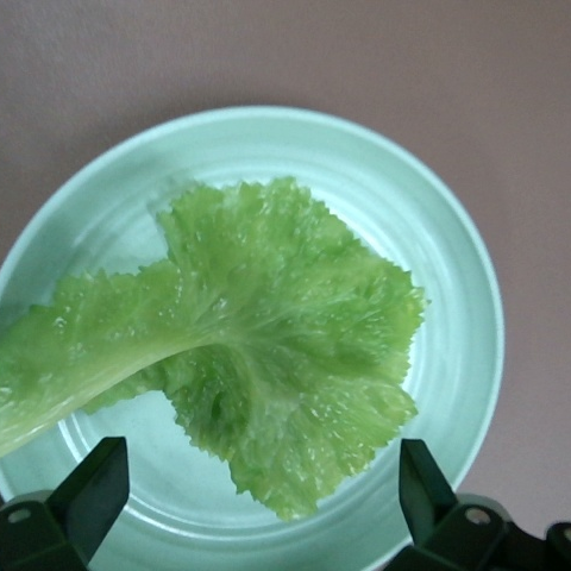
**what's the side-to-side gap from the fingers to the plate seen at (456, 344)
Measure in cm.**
Right 8.1 cm.

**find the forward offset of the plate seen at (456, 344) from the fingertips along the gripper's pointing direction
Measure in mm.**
About 40 mm.

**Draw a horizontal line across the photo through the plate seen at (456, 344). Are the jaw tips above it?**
Nope.

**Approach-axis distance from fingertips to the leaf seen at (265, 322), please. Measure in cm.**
About 0.5 cm.

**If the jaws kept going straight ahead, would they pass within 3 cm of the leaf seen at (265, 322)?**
Nope.

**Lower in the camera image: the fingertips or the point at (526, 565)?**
The point at (526, 565).

